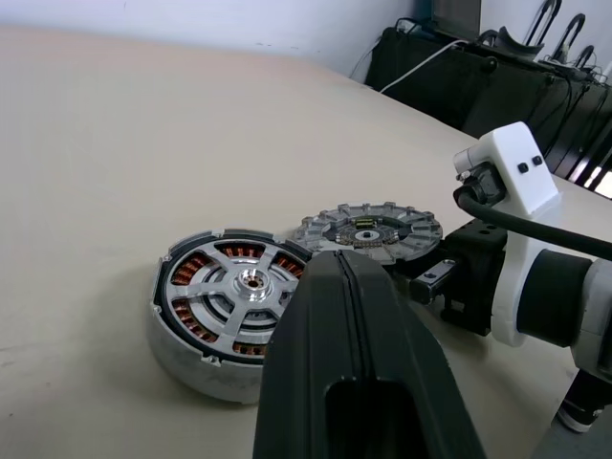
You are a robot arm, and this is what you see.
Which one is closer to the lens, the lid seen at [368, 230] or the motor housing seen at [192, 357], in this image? the motor housing
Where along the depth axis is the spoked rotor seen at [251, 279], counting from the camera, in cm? 17 cm
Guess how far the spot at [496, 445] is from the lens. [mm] 172 mm
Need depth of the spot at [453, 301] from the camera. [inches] 8 in
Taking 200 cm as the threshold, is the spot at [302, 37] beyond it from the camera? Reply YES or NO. NO
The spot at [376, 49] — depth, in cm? 97 cm
